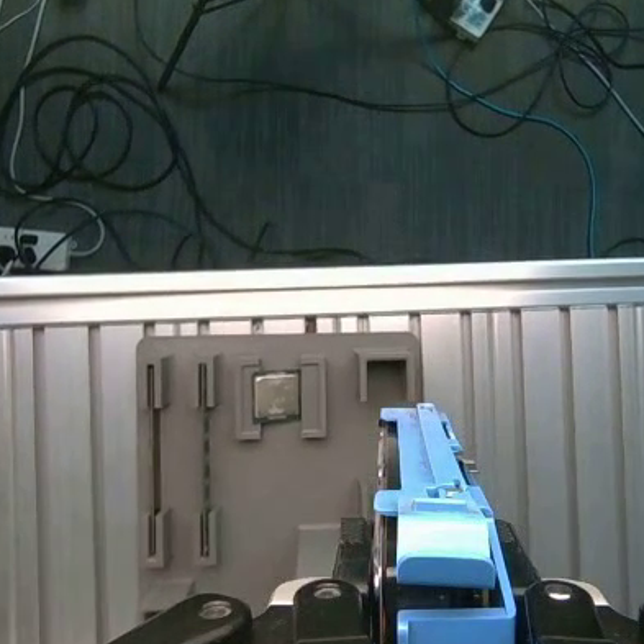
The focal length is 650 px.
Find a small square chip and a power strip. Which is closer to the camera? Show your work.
Small square chip: pixel (276, 397), depth ≈ 47.1 cm
Power strip: pixel (7, 243), depth ≈ 123.4 cm
Compare the depths: 47.1 < 123.4
Closer to the camera: small square chip
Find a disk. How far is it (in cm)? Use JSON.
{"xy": [433, 494], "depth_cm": 13.3}
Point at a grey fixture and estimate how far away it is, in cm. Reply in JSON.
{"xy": [190, 436], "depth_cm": 46.7}
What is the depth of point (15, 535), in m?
0.467
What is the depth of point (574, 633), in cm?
9.8
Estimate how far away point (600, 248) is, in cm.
141.2
